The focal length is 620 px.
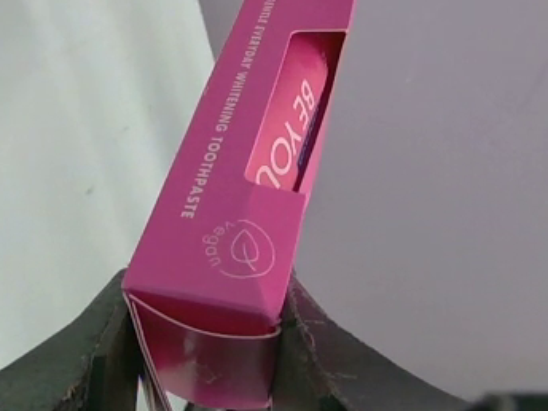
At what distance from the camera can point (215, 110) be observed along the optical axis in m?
0.14

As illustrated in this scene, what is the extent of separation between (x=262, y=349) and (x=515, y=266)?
64.3cm

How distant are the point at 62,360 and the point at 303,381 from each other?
35mm

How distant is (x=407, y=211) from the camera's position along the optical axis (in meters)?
0.67

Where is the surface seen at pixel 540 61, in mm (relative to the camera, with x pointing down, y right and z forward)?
(-130, 239, 584)

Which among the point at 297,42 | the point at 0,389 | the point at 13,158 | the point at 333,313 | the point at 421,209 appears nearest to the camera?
the point at 0,389

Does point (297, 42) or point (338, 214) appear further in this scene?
point (338, 214)

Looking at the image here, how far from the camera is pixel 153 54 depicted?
0.42m

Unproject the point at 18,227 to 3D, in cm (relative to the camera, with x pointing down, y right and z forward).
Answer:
(0.9, -10.8, 25.3)

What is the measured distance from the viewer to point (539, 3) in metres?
0.56

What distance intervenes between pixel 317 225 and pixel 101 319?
0.59 m

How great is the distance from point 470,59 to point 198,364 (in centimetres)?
53.6

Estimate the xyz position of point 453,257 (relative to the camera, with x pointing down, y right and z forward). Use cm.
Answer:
(5.6, 19.1, 69.0)

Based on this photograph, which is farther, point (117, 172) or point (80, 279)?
point (117, 172)

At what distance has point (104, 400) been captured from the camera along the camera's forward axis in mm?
73

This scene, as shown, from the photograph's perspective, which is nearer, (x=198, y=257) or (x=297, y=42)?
(x=198, y=257)

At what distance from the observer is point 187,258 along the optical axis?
0.12 m

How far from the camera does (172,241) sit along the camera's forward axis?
0.12m

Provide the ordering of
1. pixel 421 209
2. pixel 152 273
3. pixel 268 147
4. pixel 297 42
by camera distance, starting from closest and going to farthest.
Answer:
pixel 152 273 < pixel 268 147 < pixel 297 42 < pixel 421 209

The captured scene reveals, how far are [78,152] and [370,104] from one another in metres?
0.38

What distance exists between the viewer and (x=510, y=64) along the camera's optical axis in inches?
23.20

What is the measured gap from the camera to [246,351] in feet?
0.31

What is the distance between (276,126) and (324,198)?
0.53 m
